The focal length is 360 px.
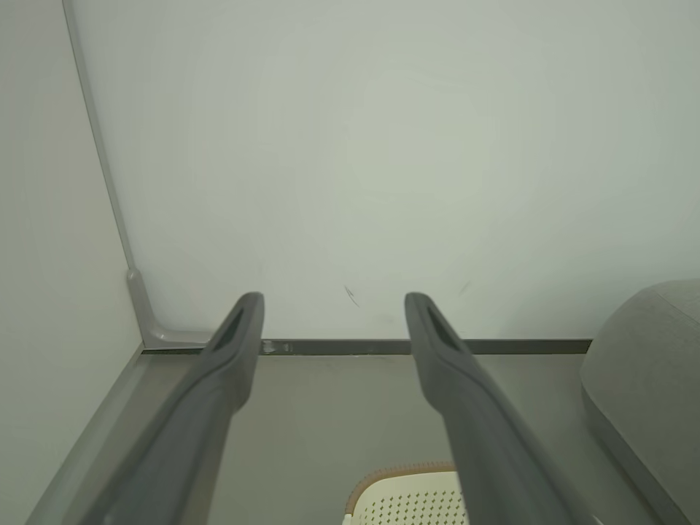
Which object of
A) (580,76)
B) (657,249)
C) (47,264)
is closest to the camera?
(47,264)

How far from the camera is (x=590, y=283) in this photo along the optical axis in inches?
35.62

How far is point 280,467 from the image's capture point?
2.159 feet

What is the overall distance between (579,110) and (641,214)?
31.0cm

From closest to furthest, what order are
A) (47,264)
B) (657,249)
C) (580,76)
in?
(47,264)
(580,76)
(657,249)

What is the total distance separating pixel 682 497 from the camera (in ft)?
1.576

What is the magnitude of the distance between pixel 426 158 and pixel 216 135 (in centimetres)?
44.0

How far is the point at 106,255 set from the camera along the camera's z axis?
0.735 metres

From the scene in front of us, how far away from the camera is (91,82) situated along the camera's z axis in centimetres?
68.6

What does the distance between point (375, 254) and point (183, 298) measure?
50.1 cm

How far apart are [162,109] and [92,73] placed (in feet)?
0.487

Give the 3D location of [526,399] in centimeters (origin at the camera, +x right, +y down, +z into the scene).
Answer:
(42.4, 33.0, 83.8)

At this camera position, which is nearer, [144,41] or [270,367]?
[144,41]

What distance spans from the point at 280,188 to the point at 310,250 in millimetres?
160

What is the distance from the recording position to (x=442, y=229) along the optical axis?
2.727 ft

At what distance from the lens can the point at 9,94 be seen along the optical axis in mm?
510

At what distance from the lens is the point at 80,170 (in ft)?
2.184

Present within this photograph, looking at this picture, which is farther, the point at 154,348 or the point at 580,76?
the point at 154,348

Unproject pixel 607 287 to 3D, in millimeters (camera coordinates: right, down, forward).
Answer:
(665, 65, 910)

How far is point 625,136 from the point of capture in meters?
0.746

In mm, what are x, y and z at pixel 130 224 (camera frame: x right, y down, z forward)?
(-507, -87, 803)

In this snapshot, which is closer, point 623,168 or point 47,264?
point 47,264

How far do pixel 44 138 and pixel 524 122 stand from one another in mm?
893
